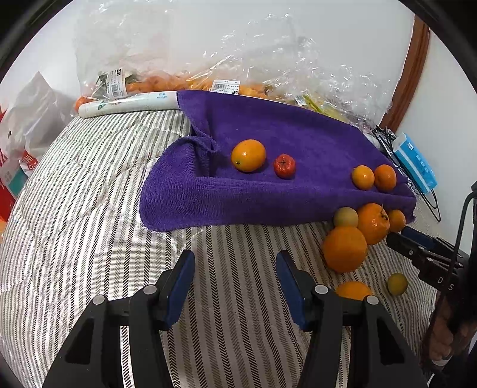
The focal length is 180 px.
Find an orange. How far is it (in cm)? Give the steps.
Pixel: (248, 155)
Edge pixels: (242, 140), (254, 170)
Size in pixels = sqrt((254 - 242)^2 + (170 - 140)^2) = 32 px
True size ≈ 3.1 cm
Distance = focal length * true size / size in pixels = 180 * 3.1 / 32 = 17.4 cm
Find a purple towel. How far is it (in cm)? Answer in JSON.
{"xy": [268, 191], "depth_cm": 13.1}
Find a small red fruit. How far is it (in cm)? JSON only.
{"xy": [285, 166], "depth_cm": 17.6}
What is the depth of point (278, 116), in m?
0.275
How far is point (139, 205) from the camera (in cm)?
12.7
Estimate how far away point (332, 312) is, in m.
0.058
